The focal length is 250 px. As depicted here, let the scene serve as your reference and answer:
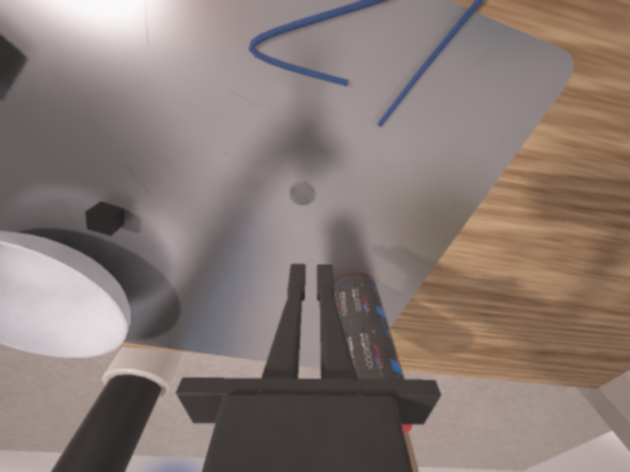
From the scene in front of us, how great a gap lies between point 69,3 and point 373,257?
0.933 ft

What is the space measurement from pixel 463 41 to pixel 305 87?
0.105 m

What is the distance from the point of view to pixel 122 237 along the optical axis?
0.796 feet

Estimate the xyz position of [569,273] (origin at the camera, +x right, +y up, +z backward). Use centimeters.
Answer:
(28.3, -4.2, -28.0)

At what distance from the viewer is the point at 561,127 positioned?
193 mm

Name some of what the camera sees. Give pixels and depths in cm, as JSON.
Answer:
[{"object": "coin", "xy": [302, 193], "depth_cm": 21.8}, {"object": "bowl", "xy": [58, 300], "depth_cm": 28.4}, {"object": "can", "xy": [367, 330], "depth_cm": 21.3}, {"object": "block", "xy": [105, 218], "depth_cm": 20.9}]

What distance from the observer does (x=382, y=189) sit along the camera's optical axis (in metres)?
0.219

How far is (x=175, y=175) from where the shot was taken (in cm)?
20.8

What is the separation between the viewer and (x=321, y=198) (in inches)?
8.77

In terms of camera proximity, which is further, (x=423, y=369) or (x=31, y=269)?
(x=423, y=369)

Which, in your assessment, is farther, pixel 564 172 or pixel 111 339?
pixel 111 339

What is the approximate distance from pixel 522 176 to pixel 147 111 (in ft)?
0.992

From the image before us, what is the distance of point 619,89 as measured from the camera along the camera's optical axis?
0.179 metres

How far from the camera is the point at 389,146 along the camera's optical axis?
0.651 ft

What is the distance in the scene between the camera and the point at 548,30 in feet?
0.523

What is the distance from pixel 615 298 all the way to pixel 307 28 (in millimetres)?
448

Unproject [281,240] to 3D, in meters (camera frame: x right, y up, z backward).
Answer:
(-0.033, -0.004, -0.248)

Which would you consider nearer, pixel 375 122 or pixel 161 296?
pixel 375 122
